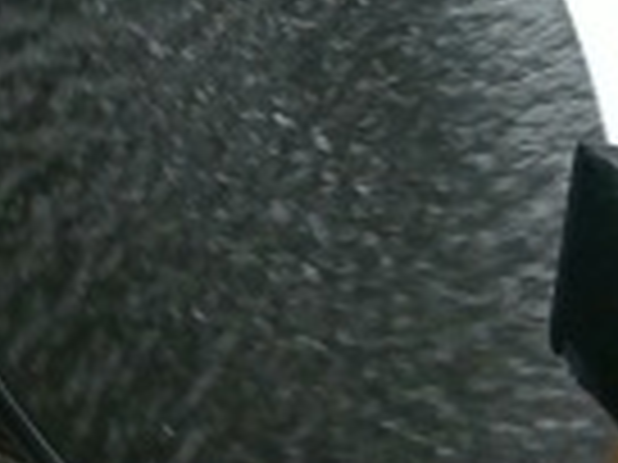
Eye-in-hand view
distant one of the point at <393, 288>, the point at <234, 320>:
the point at <393, 288>
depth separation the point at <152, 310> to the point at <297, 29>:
5.6cm
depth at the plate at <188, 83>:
17.0cm
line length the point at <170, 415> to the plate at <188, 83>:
6.0cm
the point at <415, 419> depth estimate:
19.2cm
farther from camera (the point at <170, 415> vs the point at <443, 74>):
the point at <443, 74>
